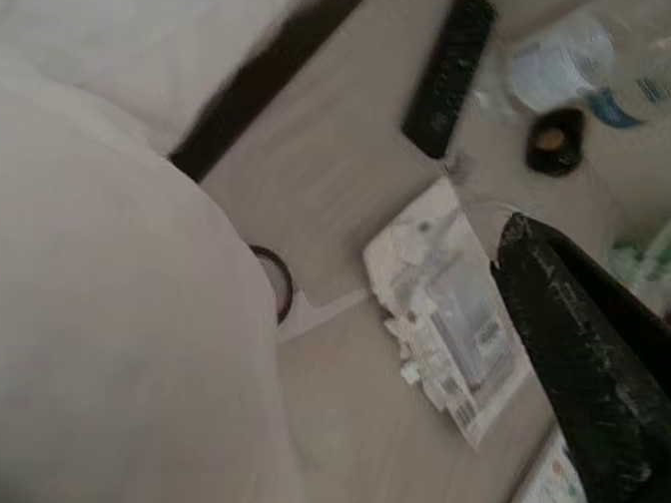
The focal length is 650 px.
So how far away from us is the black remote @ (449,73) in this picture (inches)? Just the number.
22.1
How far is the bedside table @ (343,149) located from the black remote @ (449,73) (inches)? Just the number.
5.3
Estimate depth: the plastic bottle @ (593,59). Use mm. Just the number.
538
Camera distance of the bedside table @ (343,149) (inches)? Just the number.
19.4
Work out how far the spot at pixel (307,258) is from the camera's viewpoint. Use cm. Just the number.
44.9
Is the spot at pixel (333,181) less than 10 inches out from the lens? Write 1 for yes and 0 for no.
0
